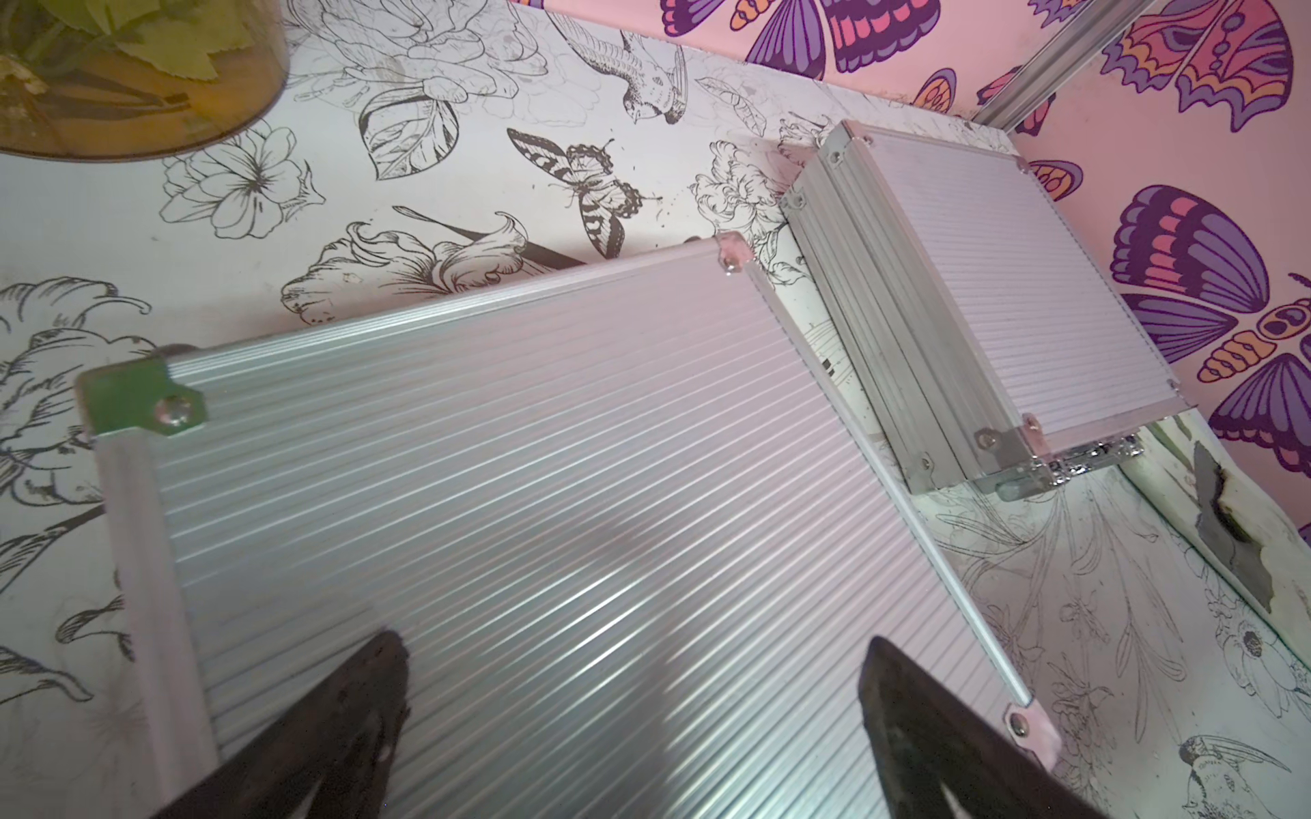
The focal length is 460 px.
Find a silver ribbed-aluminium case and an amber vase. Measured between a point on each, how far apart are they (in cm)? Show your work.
Silver ribbed-aluminium case: at (562, 473), depth ~ 12.6 cm
Amber vase: at (138, 83), depth ~ 17.5 cm
Offset across the image ~ 21.5 cm
Depth offset = 17.5 - 12.6 = 4.9 cm
Straight-line distance = sqrt(offset across the image**2 + depth offset**2) = sqrt(21.5**2 + 4.9**2) = 22.1 cm
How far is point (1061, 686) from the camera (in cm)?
24.5
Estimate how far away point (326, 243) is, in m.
0.20
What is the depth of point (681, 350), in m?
0.16
